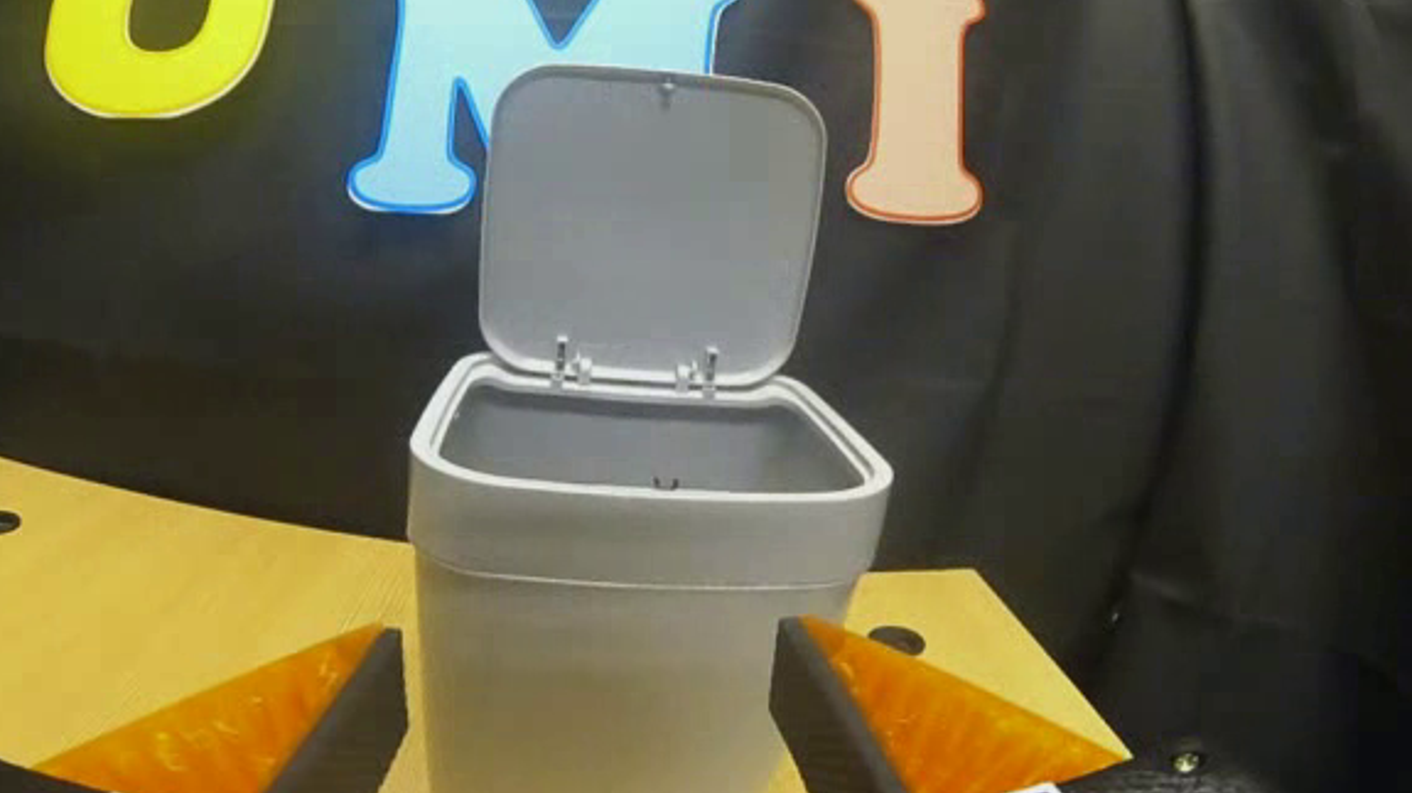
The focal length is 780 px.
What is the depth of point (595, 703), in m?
0.293
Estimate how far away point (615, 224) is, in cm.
43.9
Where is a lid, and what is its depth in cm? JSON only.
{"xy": [649, 177], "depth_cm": 42.9}
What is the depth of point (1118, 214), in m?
0.715
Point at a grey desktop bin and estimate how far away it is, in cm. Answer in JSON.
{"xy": [639, 590], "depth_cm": 27.6}
